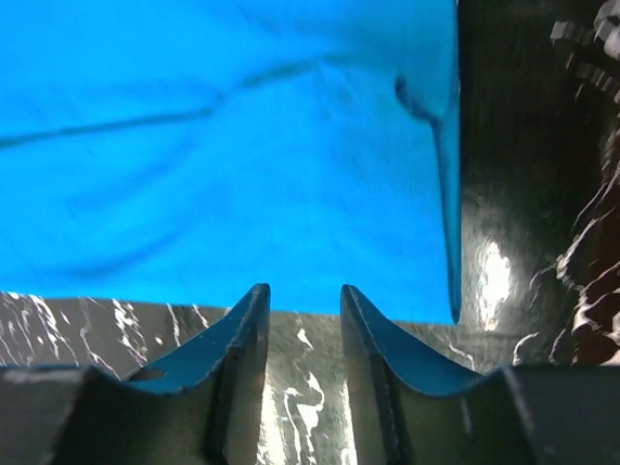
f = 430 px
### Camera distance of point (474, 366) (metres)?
0.21 m

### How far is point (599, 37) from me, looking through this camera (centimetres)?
14 cm

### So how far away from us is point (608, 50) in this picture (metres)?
0.14 m

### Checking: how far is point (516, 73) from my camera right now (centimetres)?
16 cm

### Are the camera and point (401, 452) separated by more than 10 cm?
no

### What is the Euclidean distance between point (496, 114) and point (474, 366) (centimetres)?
12 cm

